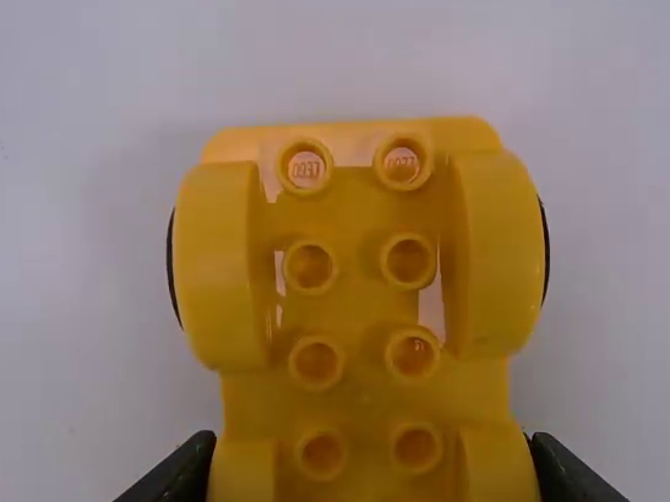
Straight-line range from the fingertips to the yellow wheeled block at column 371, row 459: 1.7 centimeters.
